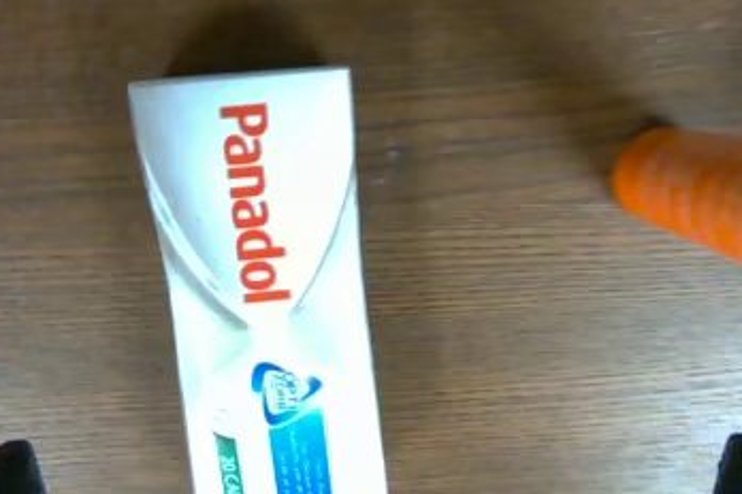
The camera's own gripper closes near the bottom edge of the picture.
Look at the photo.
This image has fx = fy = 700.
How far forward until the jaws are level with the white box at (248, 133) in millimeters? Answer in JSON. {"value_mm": 81}
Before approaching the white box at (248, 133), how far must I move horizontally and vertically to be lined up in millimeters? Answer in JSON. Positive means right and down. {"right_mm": -30, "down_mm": -23}
